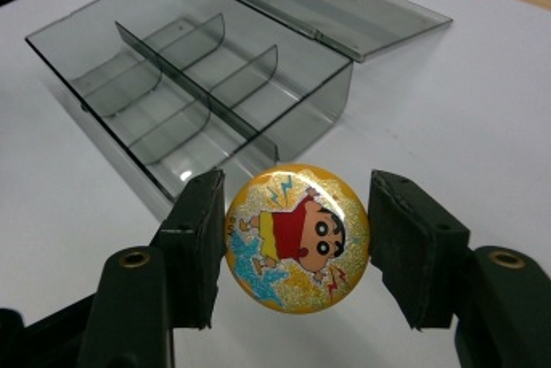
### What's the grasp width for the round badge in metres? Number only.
0.037

